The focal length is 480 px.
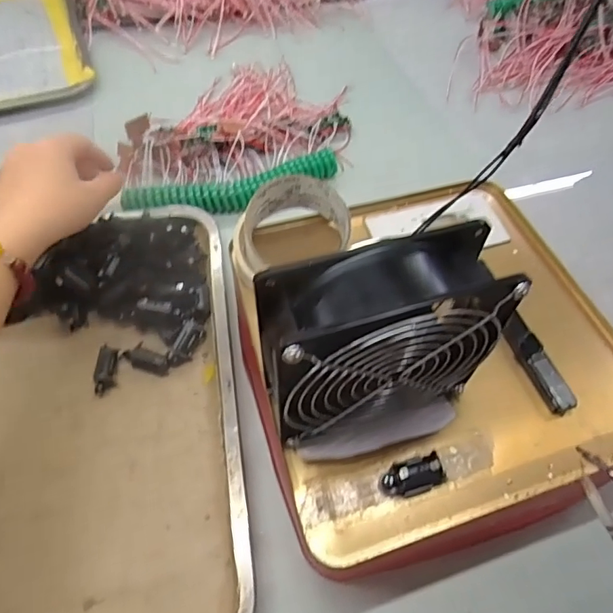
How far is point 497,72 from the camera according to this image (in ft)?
1.93

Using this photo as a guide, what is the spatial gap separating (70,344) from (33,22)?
1.741ft

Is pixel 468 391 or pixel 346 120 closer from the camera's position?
pixel 468 391

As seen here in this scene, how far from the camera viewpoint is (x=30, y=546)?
318 millimetres

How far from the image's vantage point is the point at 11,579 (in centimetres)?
30.9

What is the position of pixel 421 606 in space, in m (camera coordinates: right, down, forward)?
(0.071, 0.181, 0.309)

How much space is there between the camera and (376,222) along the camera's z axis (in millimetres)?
381

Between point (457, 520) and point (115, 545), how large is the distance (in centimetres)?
20.9

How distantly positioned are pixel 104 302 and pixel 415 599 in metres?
0.30

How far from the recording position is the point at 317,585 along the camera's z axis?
31.8 cm

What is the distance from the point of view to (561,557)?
0.28m

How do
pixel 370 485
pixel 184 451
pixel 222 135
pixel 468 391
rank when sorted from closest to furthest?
pixel 370 485
pixel 468 391
pixel 184 451
pixel 222 135

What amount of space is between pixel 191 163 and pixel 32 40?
360mm

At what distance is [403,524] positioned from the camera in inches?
10.52

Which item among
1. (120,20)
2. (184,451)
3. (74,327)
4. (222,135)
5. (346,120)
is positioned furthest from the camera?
(120,20)

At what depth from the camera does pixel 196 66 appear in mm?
611

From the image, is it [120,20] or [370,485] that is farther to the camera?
[120,20]

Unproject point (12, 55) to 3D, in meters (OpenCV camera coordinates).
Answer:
(-0.380, -0.327, 0.606)

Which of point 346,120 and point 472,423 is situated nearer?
point 472,423

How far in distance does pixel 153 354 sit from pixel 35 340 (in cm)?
10.3

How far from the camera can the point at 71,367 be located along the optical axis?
38.2 centimetres

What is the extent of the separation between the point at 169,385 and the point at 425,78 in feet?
1.62

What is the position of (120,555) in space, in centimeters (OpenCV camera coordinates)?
(-11.4, 15.1, 31.6)
